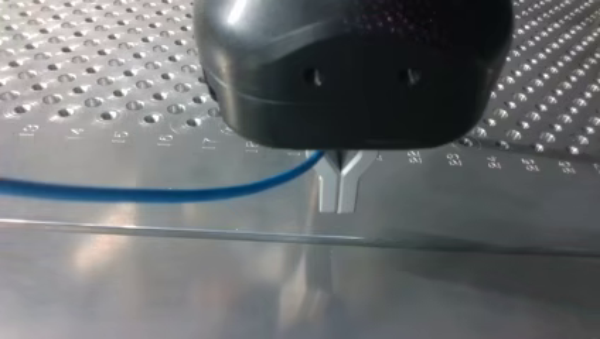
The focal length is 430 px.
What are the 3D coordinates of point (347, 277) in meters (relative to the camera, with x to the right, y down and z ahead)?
(0.015, 0.035, 0.156)

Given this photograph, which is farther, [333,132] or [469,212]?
[469,212]

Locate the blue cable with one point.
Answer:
(140, 192)

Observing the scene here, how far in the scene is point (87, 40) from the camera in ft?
0.845

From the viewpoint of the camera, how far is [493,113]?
249 mm

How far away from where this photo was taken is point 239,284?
0.490ft

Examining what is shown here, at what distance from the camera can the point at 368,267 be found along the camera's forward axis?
160mm

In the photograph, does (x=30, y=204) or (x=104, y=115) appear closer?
(x=30, y=204)

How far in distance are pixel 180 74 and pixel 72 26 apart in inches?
3.42

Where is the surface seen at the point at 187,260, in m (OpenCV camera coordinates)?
(-0.042, 0.028, 0.154)

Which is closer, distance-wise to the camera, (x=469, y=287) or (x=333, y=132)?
(x=333, y=132)

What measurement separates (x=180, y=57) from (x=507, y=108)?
0.641 ft

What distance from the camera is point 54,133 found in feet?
0.639

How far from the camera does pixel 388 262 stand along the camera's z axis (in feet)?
0.536

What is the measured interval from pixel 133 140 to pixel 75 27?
0.400 ft

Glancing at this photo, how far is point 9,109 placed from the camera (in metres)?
0.203

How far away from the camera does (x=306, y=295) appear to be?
14.9cm

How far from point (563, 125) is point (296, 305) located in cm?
19.9
